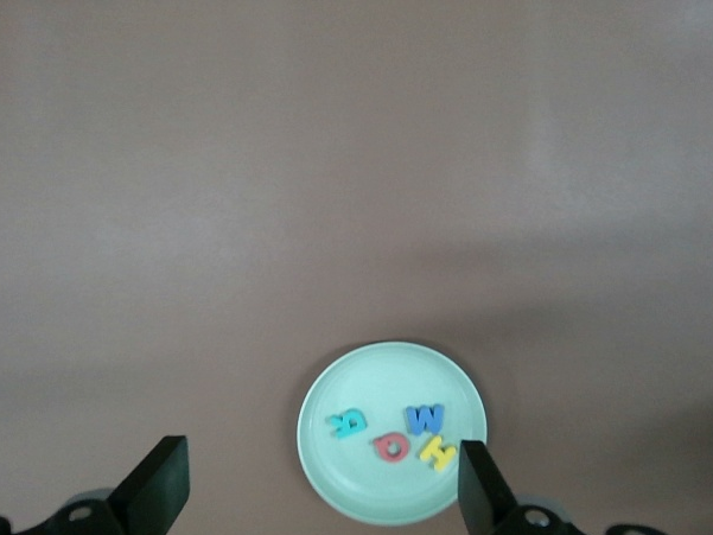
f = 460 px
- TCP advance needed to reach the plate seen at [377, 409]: 13 inches
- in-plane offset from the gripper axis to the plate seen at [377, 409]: right 1 inch / down 4 inches
